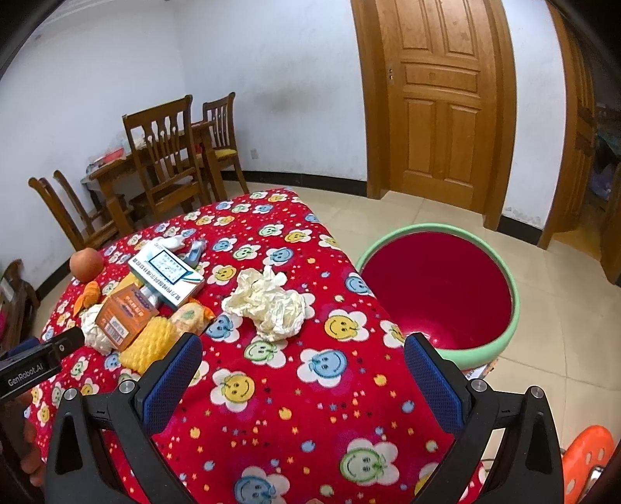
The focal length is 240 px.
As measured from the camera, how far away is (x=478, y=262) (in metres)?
0.310

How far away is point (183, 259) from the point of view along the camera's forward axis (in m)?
0.302

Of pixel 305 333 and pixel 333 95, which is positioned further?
pixel 333 95

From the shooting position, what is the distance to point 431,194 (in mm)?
1549

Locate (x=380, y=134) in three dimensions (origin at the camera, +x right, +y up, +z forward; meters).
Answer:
(0.519, 0.899, 1.416)

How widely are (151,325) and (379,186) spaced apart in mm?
1714

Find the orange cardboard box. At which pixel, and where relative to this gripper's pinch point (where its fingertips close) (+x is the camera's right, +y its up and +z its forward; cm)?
(124, 320), offset (-16.4, -1.3, 3.8)

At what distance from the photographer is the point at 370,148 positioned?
4.748ft

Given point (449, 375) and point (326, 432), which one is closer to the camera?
point (449, 375)

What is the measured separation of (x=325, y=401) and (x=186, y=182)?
4.837 feet

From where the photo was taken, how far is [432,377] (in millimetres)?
75

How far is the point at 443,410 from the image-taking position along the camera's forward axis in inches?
2.50

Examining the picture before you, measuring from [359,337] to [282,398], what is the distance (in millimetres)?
81

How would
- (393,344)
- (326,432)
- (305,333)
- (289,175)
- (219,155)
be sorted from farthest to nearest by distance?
(289,175) > (219,155) > (305,333) > (393,344) > (326,432)

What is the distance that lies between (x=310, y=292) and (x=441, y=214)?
153.4cm

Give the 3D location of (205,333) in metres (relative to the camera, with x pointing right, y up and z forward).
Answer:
(-0.094, -0.065, 0.208)

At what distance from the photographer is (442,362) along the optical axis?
0.253 feet

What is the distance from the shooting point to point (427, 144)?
1.358 meters
